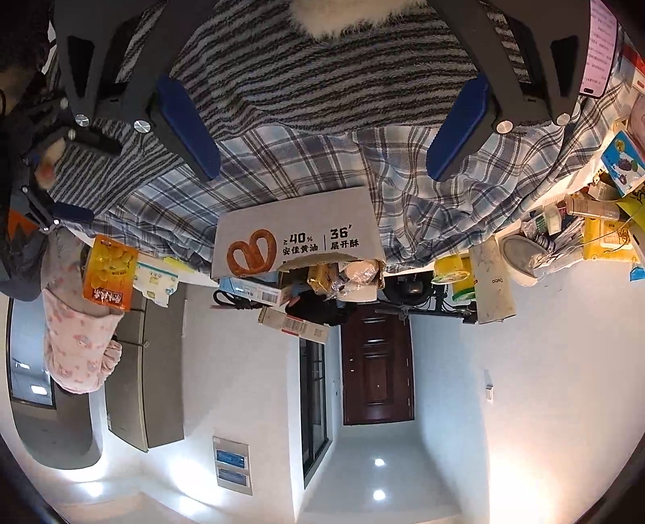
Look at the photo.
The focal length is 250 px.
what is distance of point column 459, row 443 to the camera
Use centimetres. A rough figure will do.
126 cm
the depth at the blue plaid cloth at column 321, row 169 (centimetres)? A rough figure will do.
26 cm
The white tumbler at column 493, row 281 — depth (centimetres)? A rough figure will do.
38 cm
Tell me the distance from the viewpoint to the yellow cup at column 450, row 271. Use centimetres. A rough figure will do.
46 cm
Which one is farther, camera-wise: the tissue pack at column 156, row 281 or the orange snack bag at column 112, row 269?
the tissue pack
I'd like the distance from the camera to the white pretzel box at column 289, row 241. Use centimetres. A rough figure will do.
28 cm
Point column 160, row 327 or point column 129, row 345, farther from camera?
point column 160, row 327
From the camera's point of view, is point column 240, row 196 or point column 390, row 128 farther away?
point column 240, row 196
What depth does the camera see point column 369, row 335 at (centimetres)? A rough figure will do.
403 cm
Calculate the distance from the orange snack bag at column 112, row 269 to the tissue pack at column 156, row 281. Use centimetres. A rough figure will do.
13 cm
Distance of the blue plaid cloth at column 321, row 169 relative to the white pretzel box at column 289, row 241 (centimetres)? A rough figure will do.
9 cm
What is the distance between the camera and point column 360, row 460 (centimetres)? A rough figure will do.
246 cm
